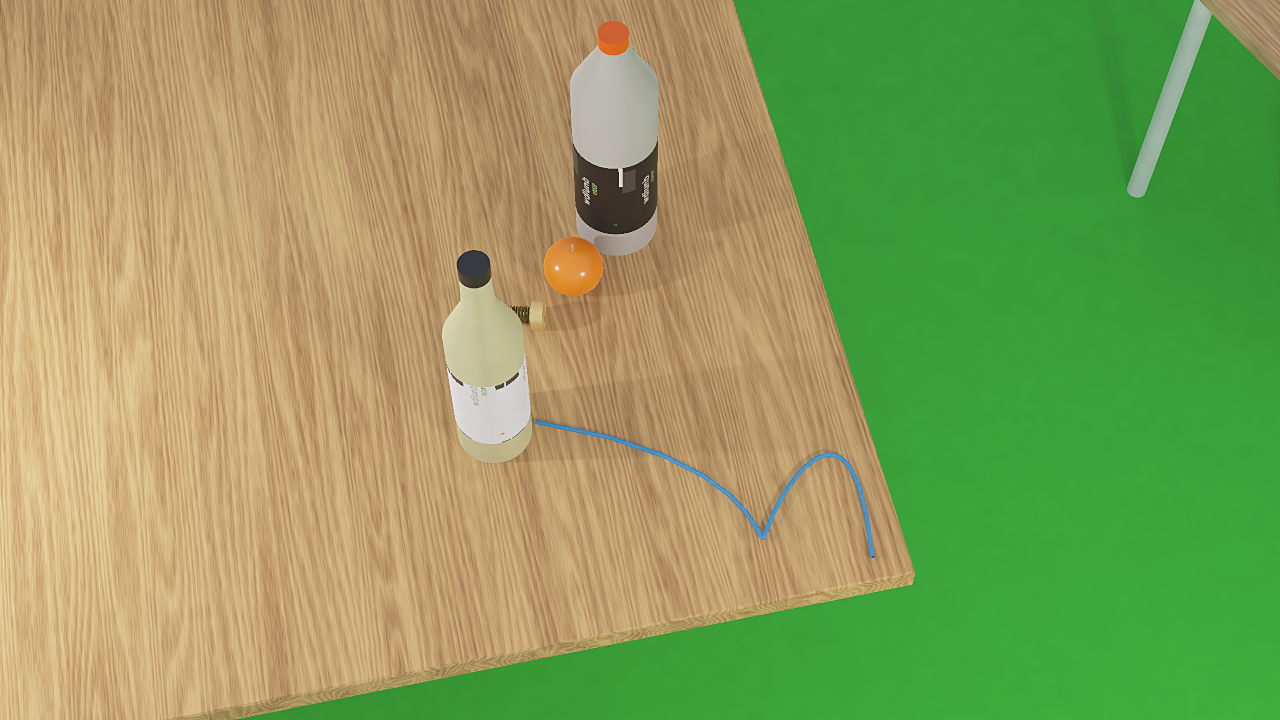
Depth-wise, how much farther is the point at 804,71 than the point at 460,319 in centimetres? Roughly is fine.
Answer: Roughly 127 cm.
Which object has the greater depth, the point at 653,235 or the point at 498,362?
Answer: The point at 653,235.
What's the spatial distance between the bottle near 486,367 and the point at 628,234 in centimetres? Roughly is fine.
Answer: Roughly 32 cm.
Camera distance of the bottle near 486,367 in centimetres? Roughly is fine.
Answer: Roughly 179 cm.
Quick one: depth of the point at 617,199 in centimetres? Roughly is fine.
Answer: Roughly 200 cm.
